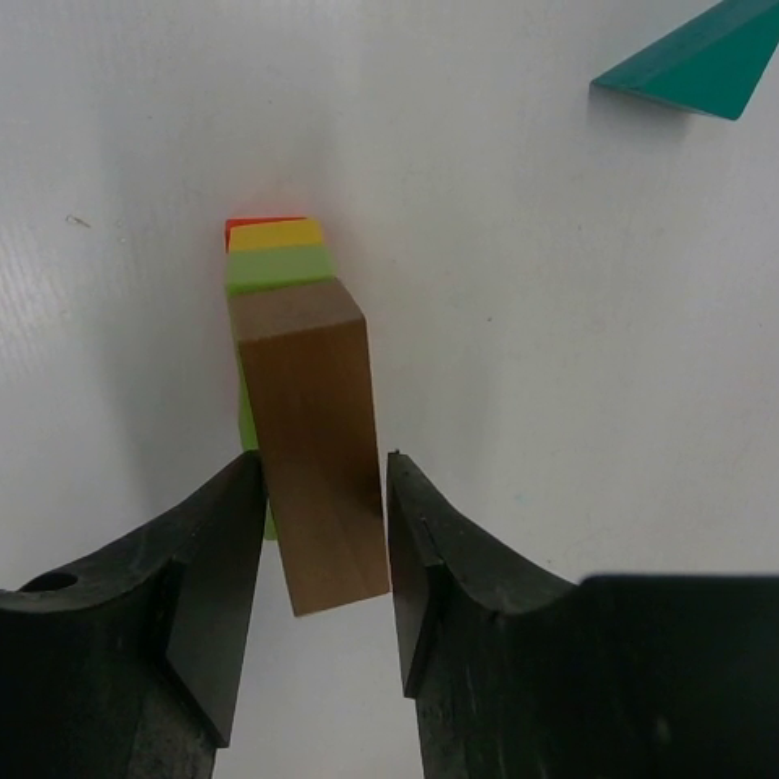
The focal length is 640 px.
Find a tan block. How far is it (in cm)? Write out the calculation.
Position in the image: (310, 438)
Edge pixels: (262, 457), (376, 433)
Apparent size = sqrt((376 - 262)^2 + (457 - 433)^2) = 116 px
Real size ≈ 2.4 cm
Depth = focal length * real size / apparent size = 640 * 2.4 / 116 = 13.2 cm
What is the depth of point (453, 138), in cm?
19.0
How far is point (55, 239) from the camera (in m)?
0.188
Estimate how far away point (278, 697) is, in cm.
30.7
